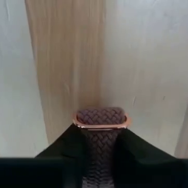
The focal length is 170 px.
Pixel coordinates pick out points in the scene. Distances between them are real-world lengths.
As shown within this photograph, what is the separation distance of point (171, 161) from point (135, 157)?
21 millimetres

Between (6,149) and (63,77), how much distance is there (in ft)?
0.215

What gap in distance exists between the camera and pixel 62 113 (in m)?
0.101

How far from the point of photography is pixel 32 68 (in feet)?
0.287

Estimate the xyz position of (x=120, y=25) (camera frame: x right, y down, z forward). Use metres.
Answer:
(0.012, -0.033, 0.083)

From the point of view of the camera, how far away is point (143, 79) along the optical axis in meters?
0.096

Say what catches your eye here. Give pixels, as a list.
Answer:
- braided band (100, 137)

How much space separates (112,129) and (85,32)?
0.161ft

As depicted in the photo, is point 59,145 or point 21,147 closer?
point 59,145

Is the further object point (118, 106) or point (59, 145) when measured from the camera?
point (118, 106)

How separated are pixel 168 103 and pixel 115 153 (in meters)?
0.047

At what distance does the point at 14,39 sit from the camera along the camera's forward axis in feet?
0.263

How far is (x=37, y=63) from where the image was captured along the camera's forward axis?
87 millimetres

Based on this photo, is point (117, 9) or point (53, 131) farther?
point (53, 131)

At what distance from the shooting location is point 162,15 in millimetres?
83

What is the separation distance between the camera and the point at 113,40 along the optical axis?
0.085 metres

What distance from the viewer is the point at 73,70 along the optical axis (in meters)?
0.090

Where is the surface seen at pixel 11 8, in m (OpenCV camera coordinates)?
(-0.038, -0.039, 0.074)
